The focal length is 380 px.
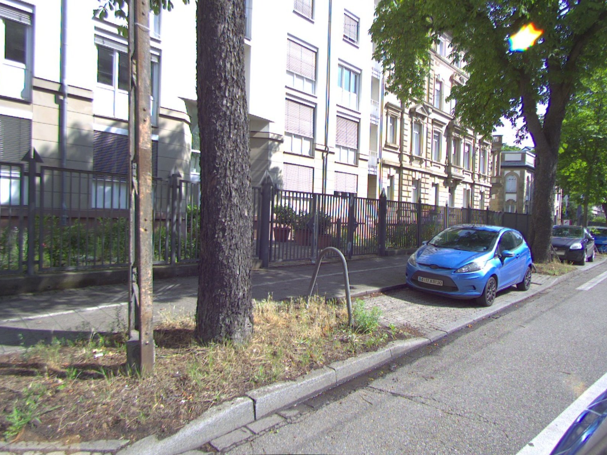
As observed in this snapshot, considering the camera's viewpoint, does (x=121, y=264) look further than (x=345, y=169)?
No

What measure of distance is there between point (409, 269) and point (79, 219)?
10040 mm

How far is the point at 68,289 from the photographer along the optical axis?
621 cm

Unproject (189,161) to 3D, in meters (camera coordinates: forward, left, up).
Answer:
(16.26, 4.97, 2.78)

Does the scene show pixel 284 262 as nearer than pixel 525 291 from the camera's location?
No

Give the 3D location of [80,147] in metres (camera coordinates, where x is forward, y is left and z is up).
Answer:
(11.62, 7.00, 2.41)

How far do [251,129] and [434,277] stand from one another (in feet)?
16.0

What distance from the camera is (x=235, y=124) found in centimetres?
376

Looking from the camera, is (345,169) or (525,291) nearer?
(525,291)

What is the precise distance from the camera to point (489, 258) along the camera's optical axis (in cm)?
724

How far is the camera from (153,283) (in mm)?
7035

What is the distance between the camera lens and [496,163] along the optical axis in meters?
38.4

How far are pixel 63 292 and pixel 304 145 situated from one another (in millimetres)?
14366

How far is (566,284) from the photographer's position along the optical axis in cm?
988

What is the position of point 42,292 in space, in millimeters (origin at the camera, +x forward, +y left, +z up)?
(5995, 4215, -1007)

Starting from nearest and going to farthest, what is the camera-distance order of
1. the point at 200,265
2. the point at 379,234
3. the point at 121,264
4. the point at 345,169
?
1. the point at 200,265
2. the point at 121,264
3. the point at 379,234
4. the point at 345,169

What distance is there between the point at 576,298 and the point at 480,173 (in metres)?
29.2

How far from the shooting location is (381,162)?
23447 millimetres

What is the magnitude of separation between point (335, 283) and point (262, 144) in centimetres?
1055

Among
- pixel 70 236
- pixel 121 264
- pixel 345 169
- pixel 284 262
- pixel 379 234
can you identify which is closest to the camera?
pixel 121 264

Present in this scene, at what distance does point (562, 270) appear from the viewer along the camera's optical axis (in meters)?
11.4

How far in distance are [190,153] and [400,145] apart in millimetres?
14609

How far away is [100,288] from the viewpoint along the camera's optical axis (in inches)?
252
